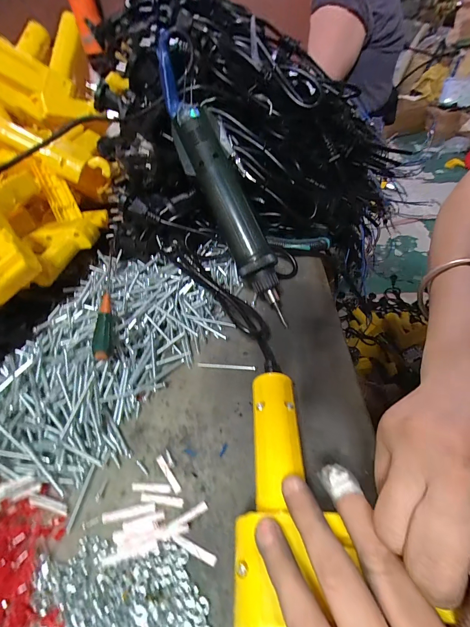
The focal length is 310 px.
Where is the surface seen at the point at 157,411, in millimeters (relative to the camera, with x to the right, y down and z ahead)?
(-69, 87, 274)

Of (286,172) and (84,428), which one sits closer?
(84,428)

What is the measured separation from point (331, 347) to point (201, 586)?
21.0 cm

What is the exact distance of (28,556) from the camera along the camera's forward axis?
0.205 metres

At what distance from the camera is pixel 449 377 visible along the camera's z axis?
0.169 metres

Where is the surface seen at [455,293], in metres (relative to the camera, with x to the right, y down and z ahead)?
(0.154, -0.014, 0.214)

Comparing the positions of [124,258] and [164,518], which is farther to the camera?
[124,258]

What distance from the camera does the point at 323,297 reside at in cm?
34.5

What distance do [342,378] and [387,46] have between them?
3.917 ft

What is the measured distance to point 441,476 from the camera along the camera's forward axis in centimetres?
12.4

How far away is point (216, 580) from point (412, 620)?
11.6cm

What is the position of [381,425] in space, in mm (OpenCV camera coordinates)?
(78, 59, 162)

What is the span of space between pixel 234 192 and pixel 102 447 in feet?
0.882

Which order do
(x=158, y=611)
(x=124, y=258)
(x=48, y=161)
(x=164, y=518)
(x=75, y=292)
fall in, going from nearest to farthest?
1. (x=158, y=611)
2. (x=164, y=518)
3. (x=75, y=292)
4. (x=124, y=258)
5. (x=48, y=161)

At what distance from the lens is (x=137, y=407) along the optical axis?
0.276 m

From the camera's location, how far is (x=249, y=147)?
1.165ft

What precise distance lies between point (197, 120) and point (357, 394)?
1.005ft

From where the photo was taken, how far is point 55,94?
1.479ft

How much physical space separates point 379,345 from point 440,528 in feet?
3.652

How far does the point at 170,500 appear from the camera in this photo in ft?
0.731

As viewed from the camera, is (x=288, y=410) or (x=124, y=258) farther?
(x=124, y=258)

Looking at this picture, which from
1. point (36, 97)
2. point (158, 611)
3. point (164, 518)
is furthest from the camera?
point (36, 97)

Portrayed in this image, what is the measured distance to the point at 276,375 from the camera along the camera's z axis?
24.2cm
